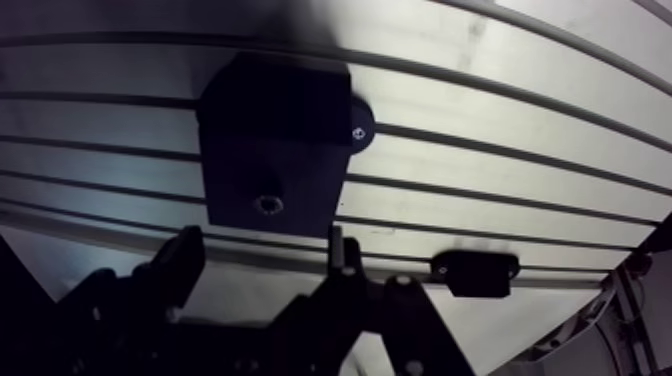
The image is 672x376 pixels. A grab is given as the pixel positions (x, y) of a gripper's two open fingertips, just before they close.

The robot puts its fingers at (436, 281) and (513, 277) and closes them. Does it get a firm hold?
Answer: Yes

